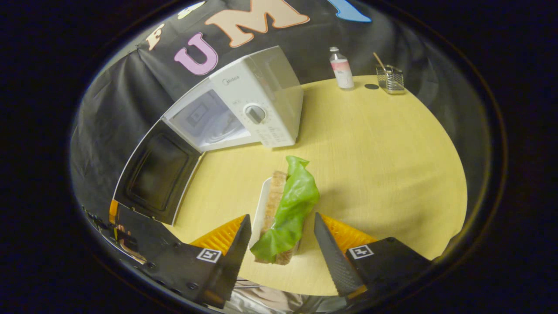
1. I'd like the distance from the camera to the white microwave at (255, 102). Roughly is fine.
24 centimeters
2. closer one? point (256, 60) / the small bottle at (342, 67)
Point (256, 60)
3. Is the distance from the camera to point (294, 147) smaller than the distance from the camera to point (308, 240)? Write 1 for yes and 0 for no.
0
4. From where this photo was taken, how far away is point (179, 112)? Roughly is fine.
37 centimeters
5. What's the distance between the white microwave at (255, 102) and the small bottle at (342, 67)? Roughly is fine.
32 centimeters
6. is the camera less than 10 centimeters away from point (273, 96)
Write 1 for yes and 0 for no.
0
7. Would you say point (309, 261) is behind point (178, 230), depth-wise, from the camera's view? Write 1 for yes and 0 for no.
0
